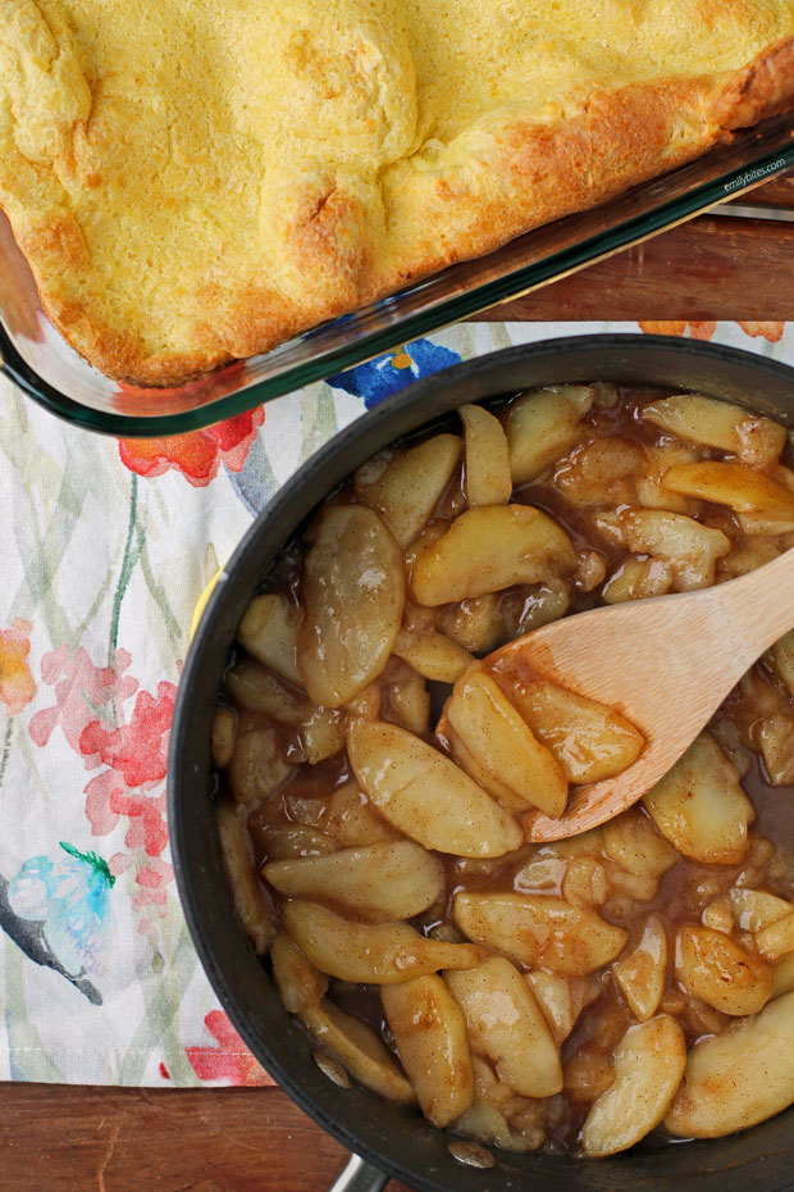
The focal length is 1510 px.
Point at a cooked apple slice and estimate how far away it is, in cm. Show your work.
Pixel: (348, 603)
Endpoints: (336, 705), (361, 505)
Size in pixels = √((361 - 336)² + (705 - 505)²) = 202 px
Real size ≈ 6.7 cm
Depth = focal length · real size / size in pixels = 1510 · 6.7 / 202 = 50.1 cm
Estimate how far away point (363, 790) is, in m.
0.51
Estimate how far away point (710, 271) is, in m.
0.53
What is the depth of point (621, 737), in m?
0.51
